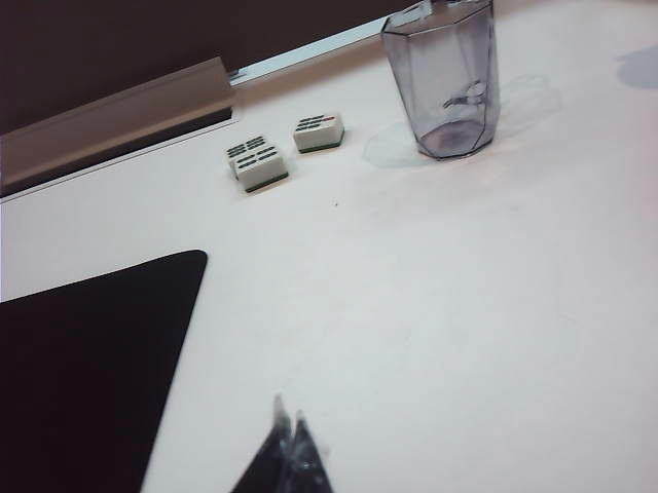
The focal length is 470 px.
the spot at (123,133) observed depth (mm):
688
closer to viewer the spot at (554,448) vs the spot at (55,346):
spot at (554,448)
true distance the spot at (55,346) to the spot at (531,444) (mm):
314
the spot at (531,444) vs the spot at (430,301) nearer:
spot at (531,444)
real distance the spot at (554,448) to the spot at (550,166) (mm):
206
